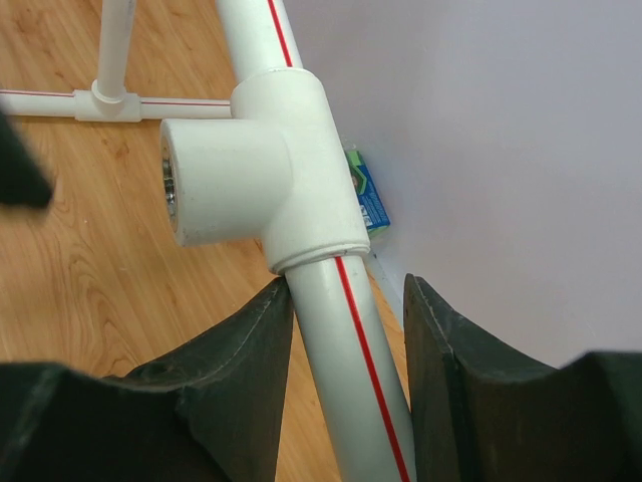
Question: Depth to the point at column 179, row 25, please. Give it in cm. Just the number.
Answer: 62.3

Question: Depth to the point at column 388, row 429, please. Give it in cm. Just the number.
Answer: 11.5

Question: Depth to the point at column 91, row 95, please. Give it in cm. Just the number.
Answer: 49.4

Question: Depth to the point at column 464, row 152, please. Give it in cm. Just the number.
Answer: 48.0

Question: Depth to the point at column 407, row 166, please. Give it in cm. Just the number.
Answer: 54.8

Question: Depth to the point at column 56, row 395, please. Give it in cm. Just the number.
Answer: 3.8

